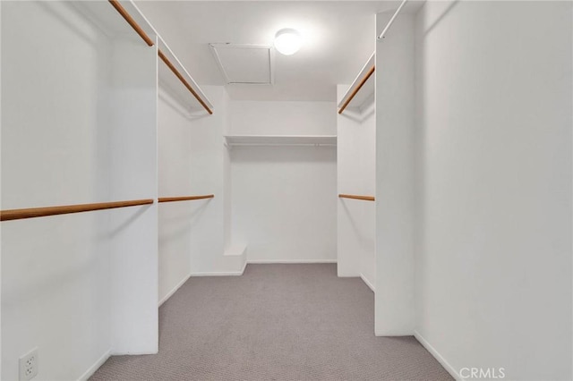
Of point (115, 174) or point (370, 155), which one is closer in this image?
point (115, 174)

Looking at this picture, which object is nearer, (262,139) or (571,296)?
(571,296)

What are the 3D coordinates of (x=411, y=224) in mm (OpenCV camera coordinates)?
(853, 229, 1792)

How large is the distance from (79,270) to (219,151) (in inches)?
79.7

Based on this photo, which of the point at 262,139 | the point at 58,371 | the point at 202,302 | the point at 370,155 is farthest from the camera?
the point at 262,139

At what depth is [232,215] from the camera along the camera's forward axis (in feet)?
12.1

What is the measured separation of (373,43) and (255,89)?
147 cm

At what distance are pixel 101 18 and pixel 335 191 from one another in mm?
3025

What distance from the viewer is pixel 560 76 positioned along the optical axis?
2.80 feet

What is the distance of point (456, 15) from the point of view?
4.47 feet

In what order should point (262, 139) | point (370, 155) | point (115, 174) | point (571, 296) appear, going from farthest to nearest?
point (262, 139), point (370, 155), point (115, 174), point (571, 296)

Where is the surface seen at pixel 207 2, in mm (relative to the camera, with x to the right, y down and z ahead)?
(-517, -1231, 1714)

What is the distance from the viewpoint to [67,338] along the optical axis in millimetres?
1276

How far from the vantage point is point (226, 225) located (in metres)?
3.29

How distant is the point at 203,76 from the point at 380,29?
6.15 ft

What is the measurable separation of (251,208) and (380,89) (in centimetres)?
240

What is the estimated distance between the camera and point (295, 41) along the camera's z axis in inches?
80.0

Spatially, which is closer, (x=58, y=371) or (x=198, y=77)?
(x=58, y=371)

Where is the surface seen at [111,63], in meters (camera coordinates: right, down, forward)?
(-1.07, -0.78, 1.60)

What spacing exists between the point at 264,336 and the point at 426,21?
2.30 m

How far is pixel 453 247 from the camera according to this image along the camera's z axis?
1396mm

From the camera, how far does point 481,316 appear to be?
1.19 metres

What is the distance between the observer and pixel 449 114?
1425 millimetres
